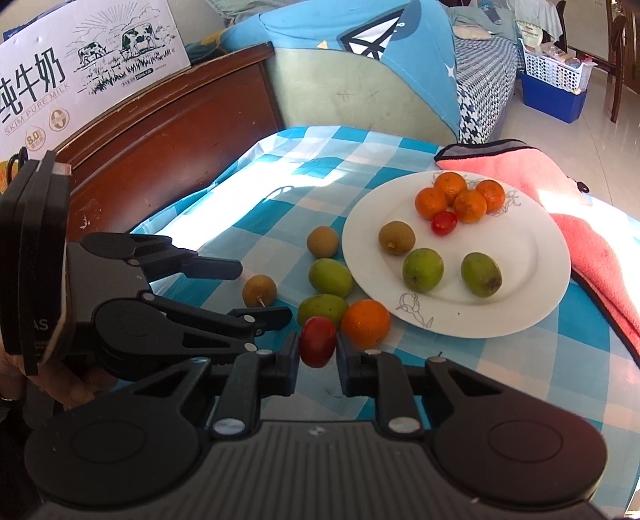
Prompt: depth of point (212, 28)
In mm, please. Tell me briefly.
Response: I'd estimate 564 mm.

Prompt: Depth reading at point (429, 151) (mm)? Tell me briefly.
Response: Around 365 mm.

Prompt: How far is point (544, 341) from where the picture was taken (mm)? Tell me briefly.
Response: It's 161 mm away.

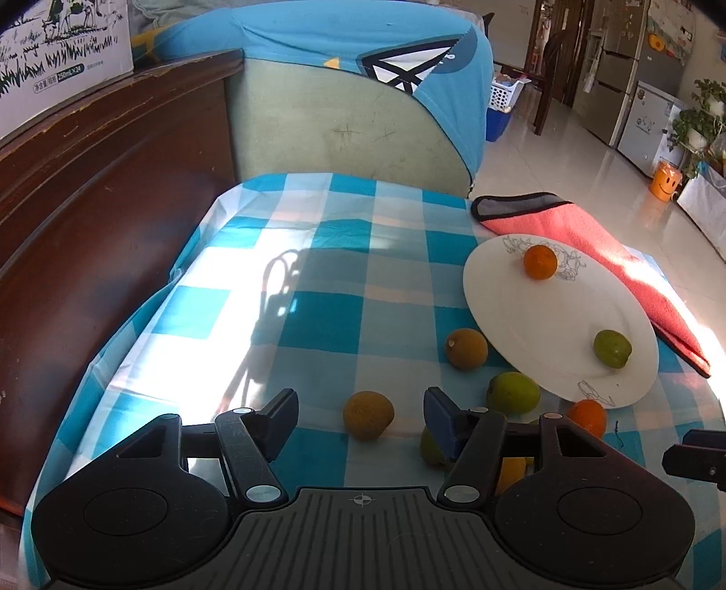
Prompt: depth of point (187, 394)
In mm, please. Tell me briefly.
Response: I'd estimate 199 mm.

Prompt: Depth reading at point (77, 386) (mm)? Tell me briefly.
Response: Around 169 mm.

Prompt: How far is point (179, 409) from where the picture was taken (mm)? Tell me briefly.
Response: It's 191 mm away.

